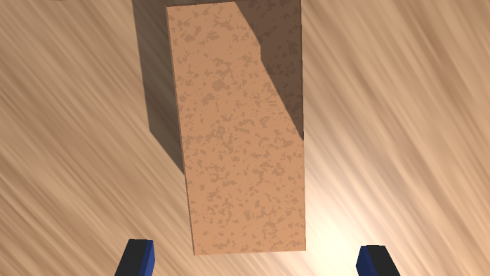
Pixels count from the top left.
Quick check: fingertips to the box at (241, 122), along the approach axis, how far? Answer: 4.3 cm
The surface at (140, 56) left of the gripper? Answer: Yes
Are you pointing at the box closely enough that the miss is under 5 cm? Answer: Yes
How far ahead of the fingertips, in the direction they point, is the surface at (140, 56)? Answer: 10.1 cm
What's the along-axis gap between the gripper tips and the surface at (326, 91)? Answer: 9.5 cm
